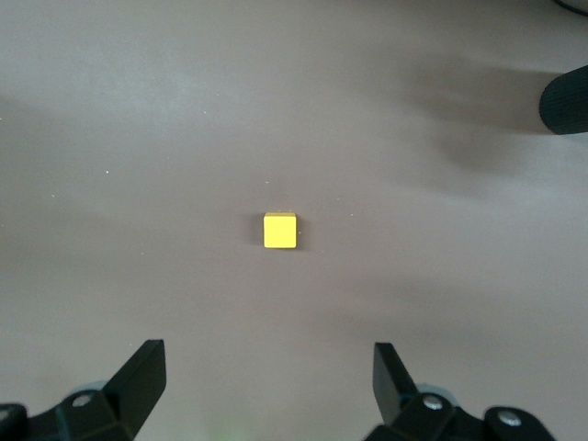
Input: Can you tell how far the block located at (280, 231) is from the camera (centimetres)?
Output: 55.3
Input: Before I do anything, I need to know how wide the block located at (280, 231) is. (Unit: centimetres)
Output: 5.4
